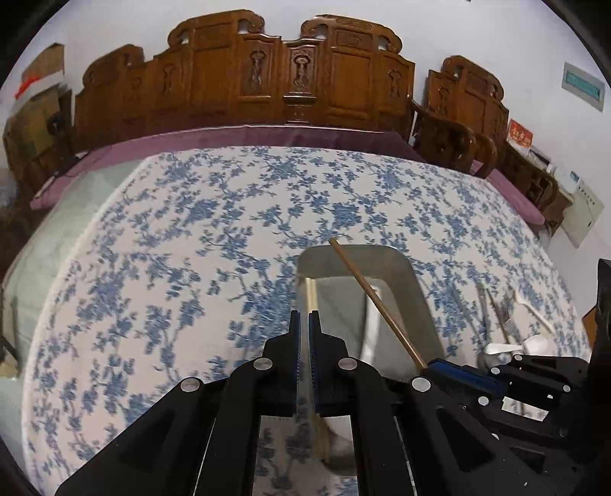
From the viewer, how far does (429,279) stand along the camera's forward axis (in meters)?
0.290

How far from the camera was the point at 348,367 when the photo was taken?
77 millimetres

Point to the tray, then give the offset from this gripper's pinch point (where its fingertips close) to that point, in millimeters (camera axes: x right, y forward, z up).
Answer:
(412, 275), offset (113, 97, 18)

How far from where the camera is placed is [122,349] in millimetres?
186

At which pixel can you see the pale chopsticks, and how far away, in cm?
(310, 294), 25.5 cm

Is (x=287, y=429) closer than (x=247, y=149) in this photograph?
Yes

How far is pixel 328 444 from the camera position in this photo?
157 mm

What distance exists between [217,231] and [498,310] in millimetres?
439

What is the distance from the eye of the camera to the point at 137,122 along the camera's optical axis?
0.900m

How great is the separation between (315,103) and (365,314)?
1105 mm

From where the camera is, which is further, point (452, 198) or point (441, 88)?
point (441, 88)

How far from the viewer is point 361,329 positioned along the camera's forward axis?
0.235 m

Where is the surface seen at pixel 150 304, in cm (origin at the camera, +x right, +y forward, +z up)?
(-18.2, 22.9, -5.3)

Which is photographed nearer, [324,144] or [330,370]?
[330,370]

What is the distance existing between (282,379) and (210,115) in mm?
1265

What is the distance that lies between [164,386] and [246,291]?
0.140m

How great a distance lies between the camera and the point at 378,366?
0.208 m

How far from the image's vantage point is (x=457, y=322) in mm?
247

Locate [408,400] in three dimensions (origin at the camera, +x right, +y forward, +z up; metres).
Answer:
(0.034, 0.062, -0.047)
